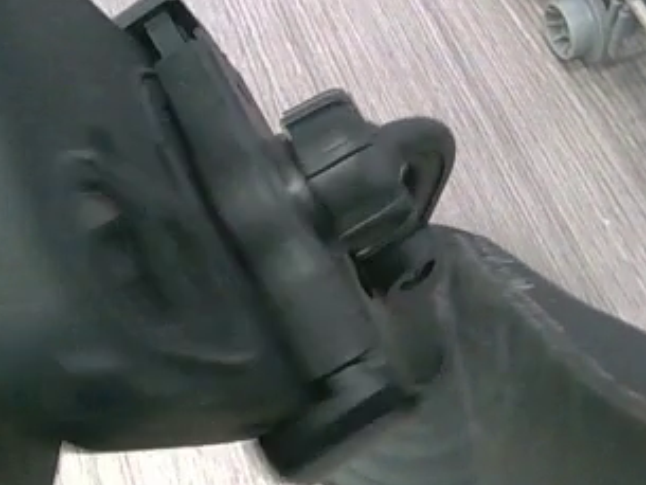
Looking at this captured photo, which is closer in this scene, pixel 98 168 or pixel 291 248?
pixel 98 168

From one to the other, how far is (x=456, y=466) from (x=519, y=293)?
0.22m

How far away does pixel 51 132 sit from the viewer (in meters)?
0.09

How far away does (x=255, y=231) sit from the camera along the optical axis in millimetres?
127

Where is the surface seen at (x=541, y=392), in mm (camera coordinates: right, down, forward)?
(25, 17, 98)

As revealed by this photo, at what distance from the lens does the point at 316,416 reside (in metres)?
0.12

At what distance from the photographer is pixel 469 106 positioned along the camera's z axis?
14.49 inches

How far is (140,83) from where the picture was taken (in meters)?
0.13

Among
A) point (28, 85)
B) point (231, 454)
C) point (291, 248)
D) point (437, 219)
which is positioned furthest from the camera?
point (437, 219)

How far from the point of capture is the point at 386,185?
0.14 metres

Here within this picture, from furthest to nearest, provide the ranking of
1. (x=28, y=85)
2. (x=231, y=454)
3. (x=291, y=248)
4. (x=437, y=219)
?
(x=437, y=219) → (x=231, y=454) → (x=291, y=248) → (x=28, y=85)

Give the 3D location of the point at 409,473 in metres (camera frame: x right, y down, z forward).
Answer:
(0.031, 0.084, 0.316)

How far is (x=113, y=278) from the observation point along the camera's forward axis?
8.8 cm

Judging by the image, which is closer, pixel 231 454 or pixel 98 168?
pixel 98 168

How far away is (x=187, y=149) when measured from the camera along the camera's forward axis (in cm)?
13.1

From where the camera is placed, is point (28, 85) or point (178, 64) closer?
point (28, 85)

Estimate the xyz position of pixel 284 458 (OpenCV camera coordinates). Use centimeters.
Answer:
(-0.6, 3.1, 12.5)

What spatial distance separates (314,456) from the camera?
0.12 m

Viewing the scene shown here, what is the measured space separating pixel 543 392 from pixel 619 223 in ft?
0.86

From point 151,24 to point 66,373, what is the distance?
0.282 ft

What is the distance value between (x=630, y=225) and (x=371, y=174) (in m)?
0.23

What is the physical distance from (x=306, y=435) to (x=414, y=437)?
0.20 meters

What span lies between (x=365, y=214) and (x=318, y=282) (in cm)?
2.0
